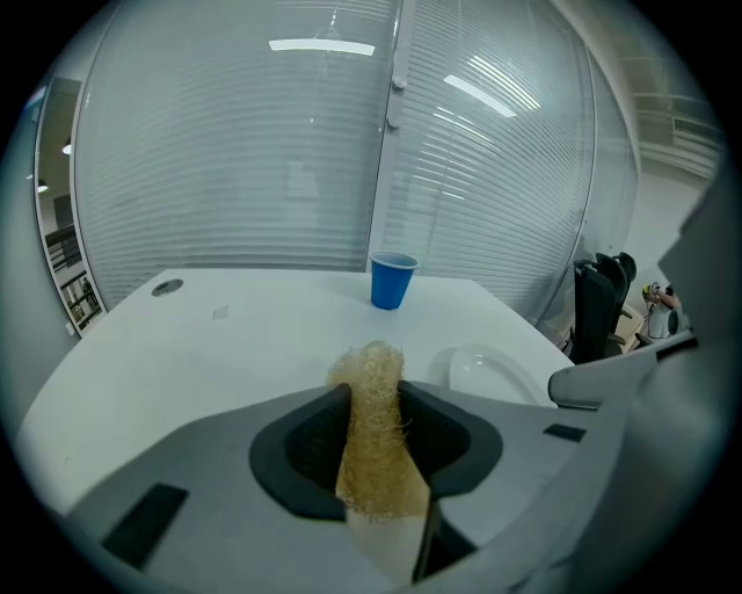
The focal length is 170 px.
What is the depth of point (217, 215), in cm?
30.3
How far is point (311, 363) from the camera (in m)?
0.165
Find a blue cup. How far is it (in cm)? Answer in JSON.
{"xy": [392, 281], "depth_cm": 23.8}
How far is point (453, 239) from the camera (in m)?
0.468
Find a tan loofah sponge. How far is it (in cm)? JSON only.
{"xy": [377, 429], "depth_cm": 9.2}
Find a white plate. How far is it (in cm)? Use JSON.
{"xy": [493, 375], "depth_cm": 17.3}
